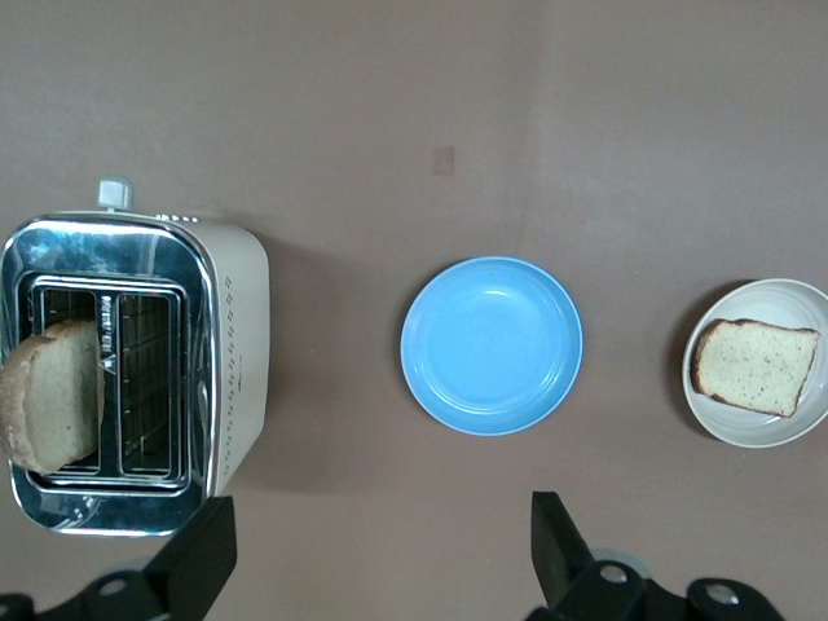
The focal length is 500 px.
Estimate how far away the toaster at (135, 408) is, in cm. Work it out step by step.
True size ≈ 24.9 cm
Edges: (135, 212), (135, 534)
Size in the image = 534 − 212 = 322 px
Distance = focal length × true size / size in the image = 500 × 24.9 / 322 = 38.7 cm
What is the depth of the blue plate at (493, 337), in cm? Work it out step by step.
True size ≈ 19.7 cm
Edges: (401, 346), (581, 346)
Size in the image = 581 − 401 = 180 px
Distance = focal length × true size / size in the image = 500 × 19.7 / 180 = 54.7 cm
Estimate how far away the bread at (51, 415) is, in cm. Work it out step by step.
True size ≈ 10.3 cm
Edges: (51, 326), (51, 472)
Size in the image = 472 − 326 = 146 px
Distance = focal length × true size / size in the image = 500 × 10.3 / 146 = 35.3 cm
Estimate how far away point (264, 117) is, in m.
0.513
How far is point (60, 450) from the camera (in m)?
0.355
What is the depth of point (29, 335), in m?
0.360
